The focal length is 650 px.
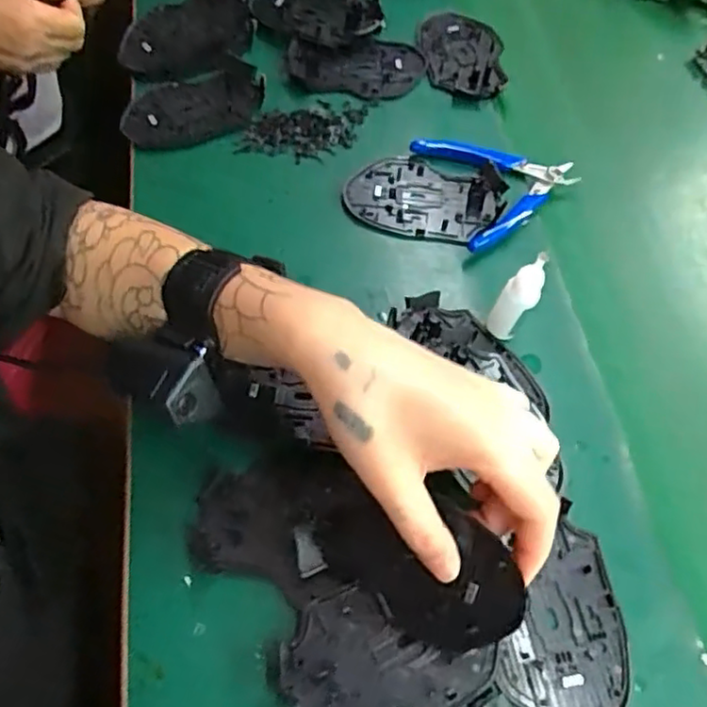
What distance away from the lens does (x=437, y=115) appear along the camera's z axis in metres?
0.54

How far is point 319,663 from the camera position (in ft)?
1.06

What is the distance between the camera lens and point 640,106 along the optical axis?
572 millimetres

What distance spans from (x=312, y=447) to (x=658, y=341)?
26.1 centimetres

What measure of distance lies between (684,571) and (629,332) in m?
0.17

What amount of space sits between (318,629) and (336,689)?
0.03 meters

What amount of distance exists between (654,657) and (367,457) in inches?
8.00

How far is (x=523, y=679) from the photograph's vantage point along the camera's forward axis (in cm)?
33.1

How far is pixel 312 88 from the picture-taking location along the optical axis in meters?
0.55

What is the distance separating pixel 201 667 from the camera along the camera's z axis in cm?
33.1

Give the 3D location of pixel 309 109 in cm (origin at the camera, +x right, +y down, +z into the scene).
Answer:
(-3.6, -19.9, 53.4)

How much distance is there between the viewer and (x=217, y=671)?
1.084 ft

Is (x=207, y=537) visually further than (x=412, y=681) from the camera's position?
Yes

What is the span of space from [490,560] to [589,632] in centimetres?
9.1

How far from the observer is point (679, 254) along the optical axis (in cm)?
49.7

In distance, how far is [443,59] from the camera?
56.7 cm

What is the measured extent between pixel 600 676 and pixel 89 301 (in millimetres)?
340

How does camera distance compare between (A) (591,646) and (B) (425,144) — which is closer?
(A) (591,646)

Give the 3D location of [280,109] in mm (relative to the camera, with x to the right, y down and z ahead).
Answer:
(-60, -199, 532)

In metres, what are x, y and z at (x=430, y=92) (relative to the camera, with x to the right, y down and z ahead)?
(0.065, -0.222, 0.555)

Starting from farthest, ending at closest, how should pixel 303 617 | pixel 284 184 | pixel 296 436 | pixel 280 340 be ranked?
pixel 284 184 → pixel 296 436 → pixel 303 617 → pixel 280 340

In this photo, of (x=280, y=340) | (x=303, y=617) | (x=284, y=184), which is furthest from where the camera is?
(x=284, y=184)
